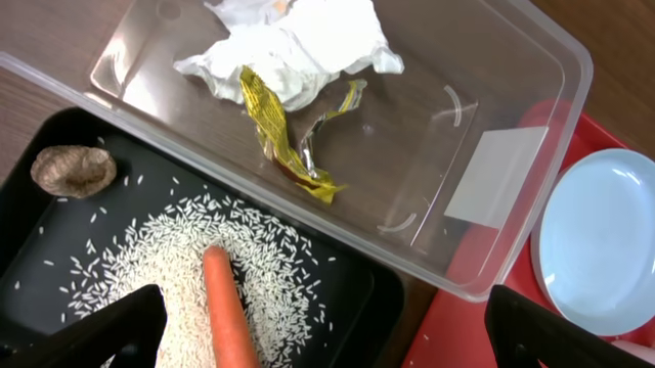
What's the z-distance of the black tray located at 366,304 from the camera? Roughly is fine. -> approx. 29 cm
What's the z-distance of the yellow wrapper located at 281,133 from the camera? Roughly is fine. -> approx. 23 cm
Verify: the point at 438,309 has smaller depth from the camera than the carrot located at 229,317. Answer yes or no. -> no
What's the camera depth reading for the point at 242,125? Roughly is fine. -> approx. 26 cm
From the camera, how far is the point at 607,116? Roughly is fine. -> approx. 35 cm
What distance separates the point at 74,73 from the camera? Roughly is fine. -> approx. 24 cm
